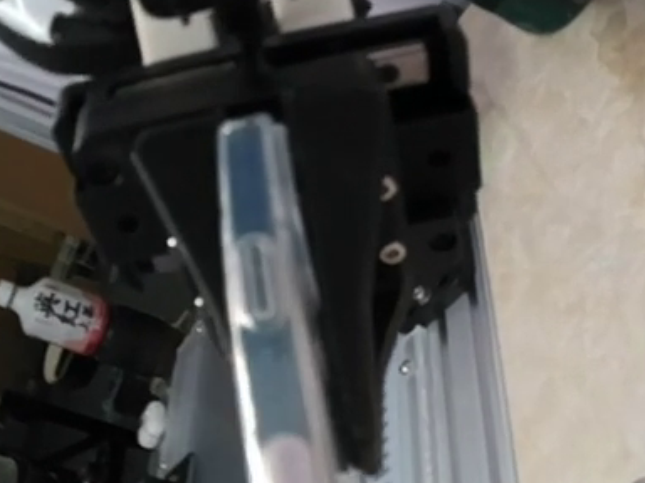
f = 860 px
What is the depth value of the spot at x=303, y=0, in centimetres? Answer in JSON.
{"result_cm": 20}
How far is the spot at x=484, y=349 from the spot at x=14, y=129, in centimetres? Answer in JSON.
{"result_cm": 54}
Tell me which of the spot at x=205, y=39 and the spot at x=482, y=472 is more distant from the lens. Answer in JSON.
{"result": "spot at x=482, y=472"}
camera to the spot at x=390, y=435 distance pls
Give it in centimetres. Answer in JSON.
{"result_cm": 51}
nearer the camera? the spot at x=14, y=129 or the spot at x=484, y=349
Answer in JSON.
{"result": "spot at x=484, y=349"}
